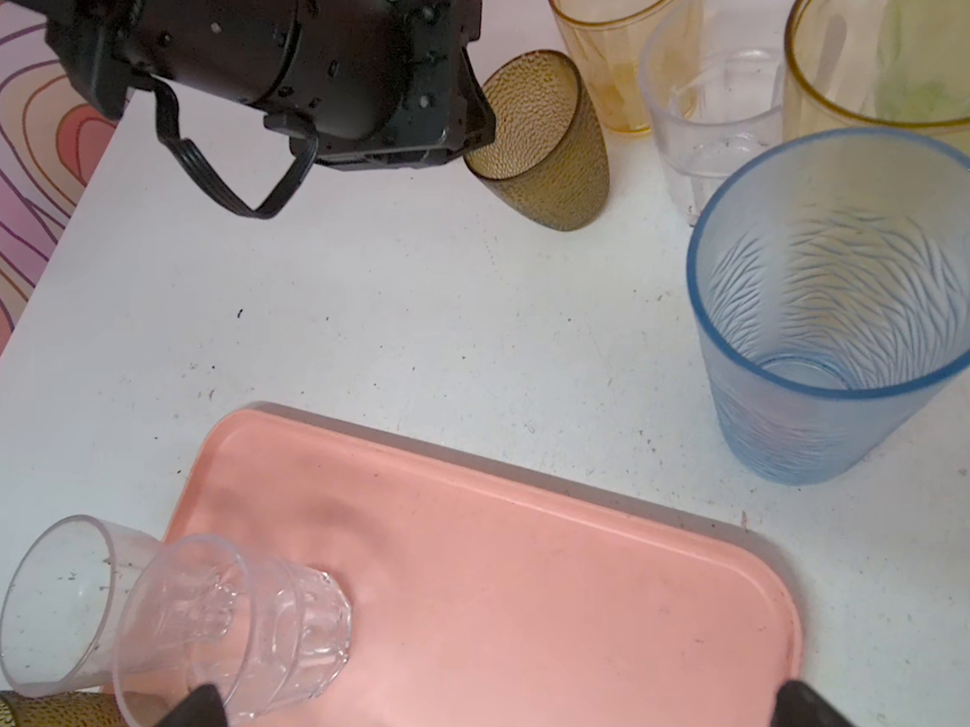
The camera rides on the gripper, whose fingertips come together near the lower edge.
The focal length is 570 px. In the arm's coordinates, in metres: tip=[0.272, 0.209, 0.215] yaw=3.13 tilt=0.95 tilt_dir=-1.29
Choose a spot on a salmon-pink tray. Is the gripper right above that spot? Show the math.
Salmon-pink tray: pixel (588, 587)
Where the gripper would land: (641, 681)
Gap right in the picture ≈ -0.021 m
Gap up in the picture ≈ 0.040 m
Picture right, in the arm's axes = (cos(yaw), sin(yaw)) = (cos(3.13), sin(3.13)) = (-1.000, 0.012)
Picture up, in the arm's axes = (-sin(yaw), cos(yaw)) = (-0.012, -1.000)
Move = gap right × picture right + gap up × picture up = -0.021 × (-1.000, 0.012) + 0.040 × (-0.012, -1.000) = (0.021, -0.040) m
New position = tip + move = (0.272, 0.209) + (0.021, -0.040) = (0.293, 0.169) m
Length of the move = √(0.021² + (-0.040)²) = 0.045 m
Lined up (within 0.02 m)? 0.045 ≥ 0.02, so no
